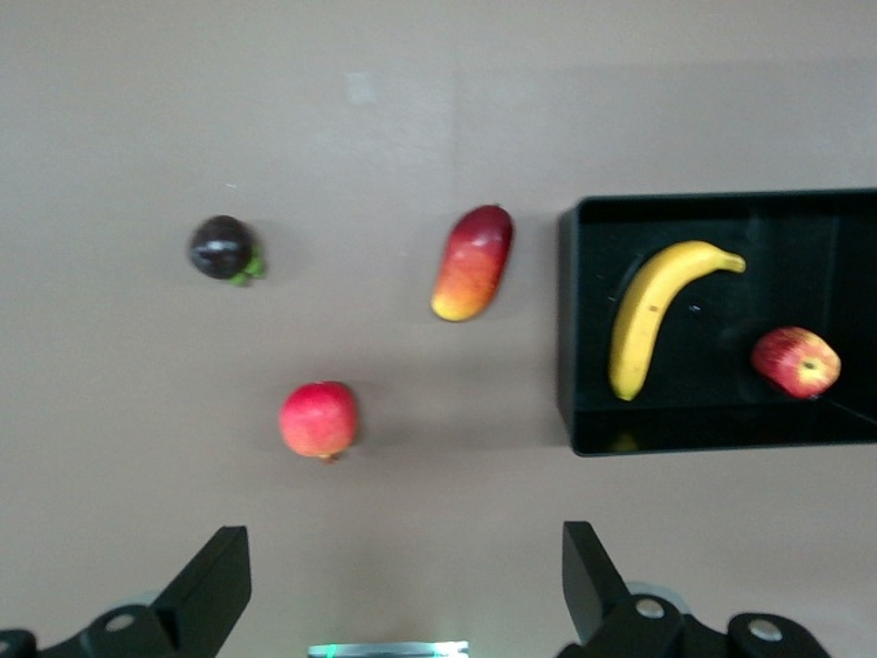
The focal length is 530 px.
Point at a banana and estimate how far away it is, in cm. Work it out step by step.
Position in the image: (687, 261)
Endpoints: (608, 366), (712, 246)
Size in pixels = sqrt((712 - 608)**2 + (366 - 246)**2) = 159 px
Actual size ~ 15.9 cm
Depth = focal length * actual size / size in pixels = 530 * 15.9 / 159 = 53.0 cm
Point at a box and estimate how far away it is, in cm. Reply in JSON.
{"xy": [805, 243], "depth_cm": 56.6}
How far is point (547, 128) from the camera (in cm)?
53.3
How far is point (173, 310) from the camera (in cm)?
56.3
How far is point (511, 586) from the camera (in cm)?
64.2
